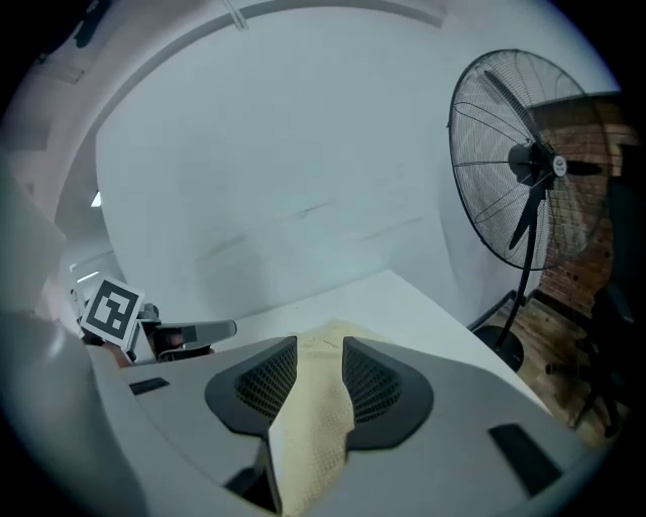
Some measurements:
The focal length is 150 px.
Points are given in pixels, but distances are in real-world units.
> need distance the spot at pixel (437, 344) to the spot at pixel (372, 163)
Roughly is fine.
Approx. 0.52 meters.
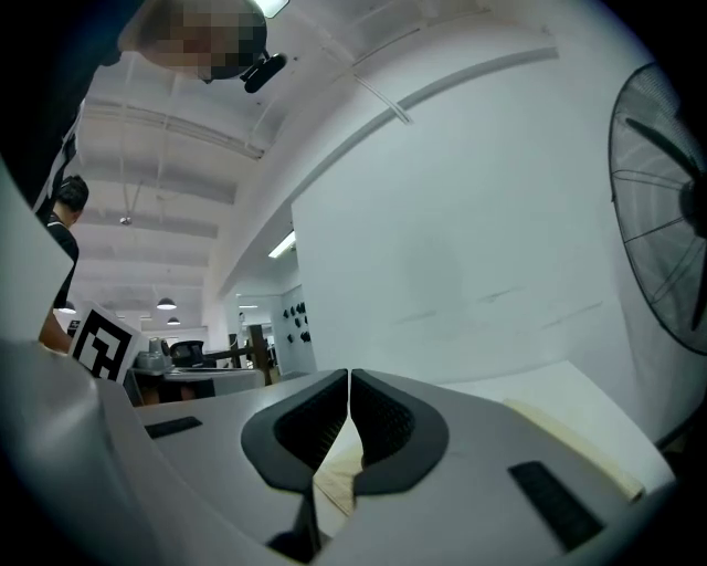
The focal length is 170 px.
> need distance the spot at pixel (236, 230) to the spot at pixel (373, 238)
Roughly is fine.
Approx. 2.27 meters.
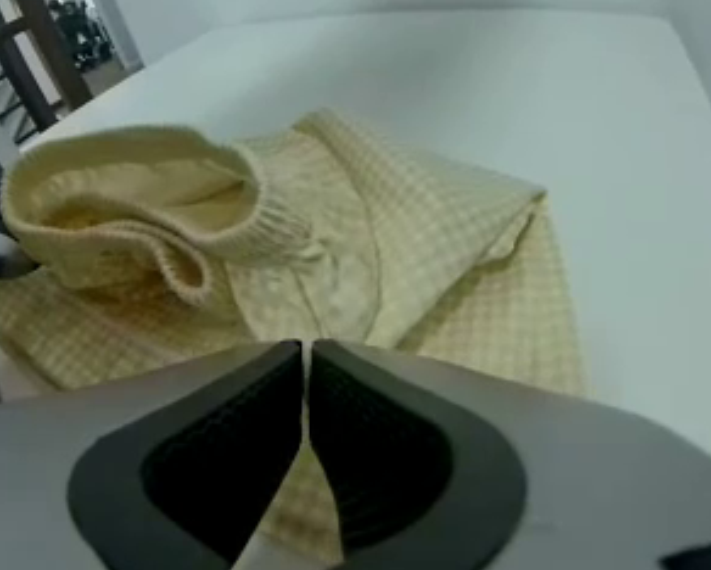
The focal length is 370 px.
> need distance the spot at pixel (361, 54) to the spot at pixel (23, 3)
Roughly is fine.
Approx. 2.12 meters.
